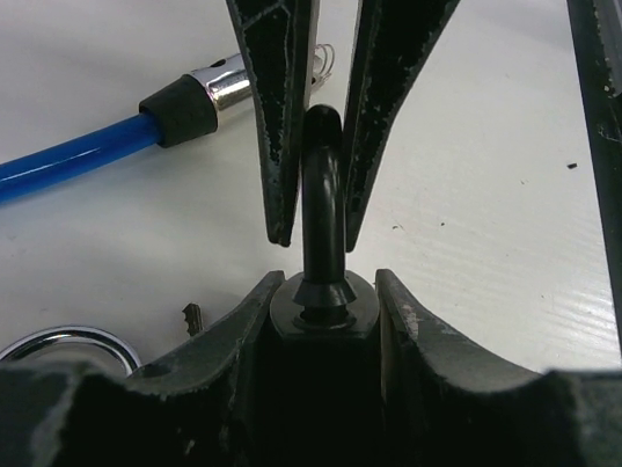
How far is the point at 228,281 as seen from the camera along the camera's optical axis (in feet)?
0.530

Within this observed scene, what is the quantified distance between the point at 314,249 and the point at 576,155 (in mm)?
210

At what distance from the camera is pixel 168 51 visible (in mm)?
213

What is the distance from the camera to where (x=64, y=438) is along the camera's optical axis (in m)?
0.037

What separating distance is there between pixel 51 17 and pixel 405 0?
201 millimetres

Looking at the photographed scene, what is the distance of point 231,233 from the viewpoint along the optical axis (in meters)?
0.171

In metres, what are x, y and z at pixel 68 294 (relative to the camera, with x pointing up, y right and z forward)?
(-0.019, -0.077, 0.148)

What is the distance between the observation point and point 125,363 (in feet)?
0.460

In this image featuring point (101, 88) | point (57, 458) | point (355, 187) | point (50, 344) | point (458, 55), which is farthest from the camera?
point (458, 55)

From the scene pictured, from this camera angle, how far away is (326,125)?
0.093 m

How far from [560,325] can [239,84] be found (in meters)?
0.164

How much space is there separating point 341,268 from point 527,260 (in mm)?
134

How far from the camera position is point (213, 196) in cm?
17.8

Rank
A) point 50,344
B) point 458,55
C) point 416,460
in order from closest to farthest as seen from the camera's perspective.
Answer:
point 416,460 → point 50,344 → point 458,55

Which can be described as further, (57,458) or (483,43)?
(483,43)

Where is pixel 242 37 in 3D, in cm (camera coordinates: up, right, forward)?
(3.4, -1.2, 7.9)

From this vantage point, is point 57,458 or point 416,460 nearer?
point 57,458

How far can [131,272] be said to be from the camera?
156 millimetres

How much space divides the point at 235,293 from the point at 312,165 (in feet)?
0.259

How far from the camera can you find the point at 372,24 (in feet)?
0.245

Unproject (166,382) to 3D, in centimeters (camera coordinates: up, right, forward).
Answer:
(-2.1, -2.0, 6.6)

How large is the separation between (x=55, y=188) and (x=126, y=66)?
0.228ft

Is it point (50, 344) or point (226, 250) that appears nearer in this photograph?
point (50, 344)
